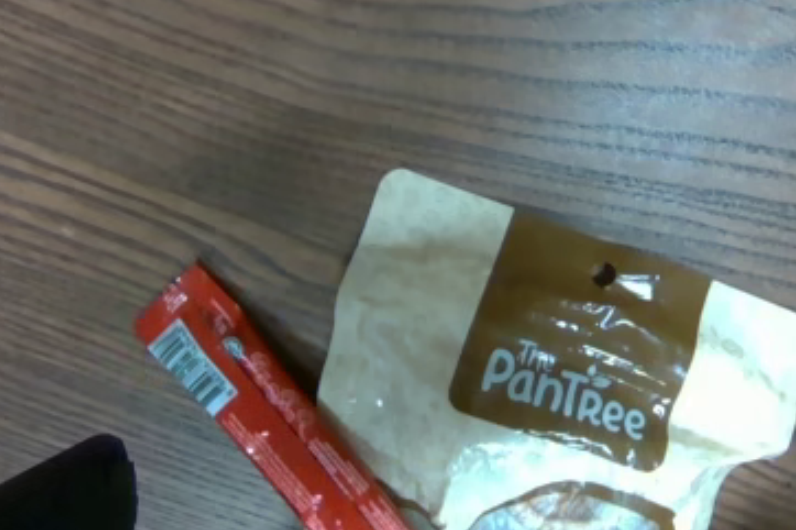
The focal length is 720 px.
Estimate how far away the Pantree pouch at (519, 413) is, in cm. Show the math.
Real span ~ 13.4 cm
Endpoints: (331, 350), (720, 482)
Span in the image = sqrt((720 - 331)**2 + (482 - 350)**2) = 411 px
Depth = focal length * real span / span in the image = 720 * 13.4 / 411 = 23.5 cm
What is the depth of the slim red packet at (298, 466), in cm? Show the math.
Real span ~ 2.6 cm
Endpoints: (276, 486), (336, 434)
Span in the image = sqrt((336 - 276)**2 + (486 - 434)**2) = 79 px
Depth = focal length * real span / span in the image = 720 * 2.6 / 79 = 23.7 cm
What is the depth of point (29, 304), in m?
0.237
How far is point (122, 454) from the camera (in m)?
0.094
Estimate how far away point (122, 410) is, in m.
0.243
